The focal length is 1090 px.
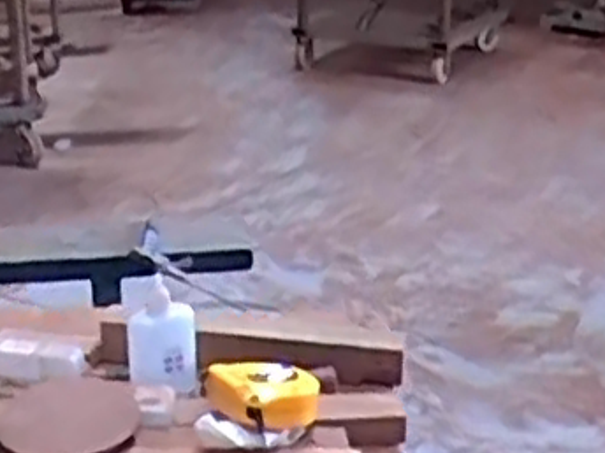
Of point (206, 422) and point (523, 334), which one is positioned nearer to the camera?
point (206, 422)

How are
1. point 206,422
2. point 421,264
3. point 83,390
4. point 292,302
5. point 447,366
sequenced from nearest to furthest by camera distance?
point 206,422
point 83,390
point 447,366
point 292,302
point 421,264

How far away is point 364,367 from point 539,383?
4.688ft

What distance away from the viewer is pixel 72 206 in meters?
2.700

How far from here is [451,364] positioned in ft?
7.281

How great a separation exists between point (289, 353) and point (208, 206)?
2.192 m

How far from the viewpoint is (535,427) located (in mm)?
2026

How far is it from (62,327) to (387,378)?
0.274m

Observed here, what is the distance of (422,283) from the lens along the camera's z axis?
263.6cm

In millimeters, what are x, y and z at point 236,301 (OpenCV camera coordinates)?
(-145, 164, 2388)

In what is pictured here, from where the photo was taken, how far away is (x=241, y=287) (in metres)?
2.431

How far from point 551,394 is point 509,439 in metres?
0.192

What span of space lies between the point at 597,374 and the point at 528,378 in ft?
0.464

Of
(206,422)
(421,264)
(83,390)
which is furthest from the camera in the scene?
(421,264)

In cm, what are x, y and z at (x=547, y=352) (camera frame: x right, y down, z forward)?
(51.3, 26.3, 230.6)

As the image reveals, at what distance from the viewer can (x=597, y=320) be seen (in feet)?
7.943

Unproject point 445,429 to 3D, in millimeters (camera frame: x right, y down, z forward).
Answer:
(257, 364, 1974)

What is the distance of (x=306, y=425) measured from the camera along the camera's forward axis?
0.734m

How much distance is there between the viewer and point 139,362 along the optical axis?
0.795m

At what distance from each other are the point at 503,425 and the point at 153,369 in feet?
4.426

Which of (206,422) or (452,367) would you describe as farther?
(452,367)

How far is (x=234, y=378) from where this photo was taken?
737mm

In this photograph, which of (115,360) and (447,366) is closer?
(115,360)
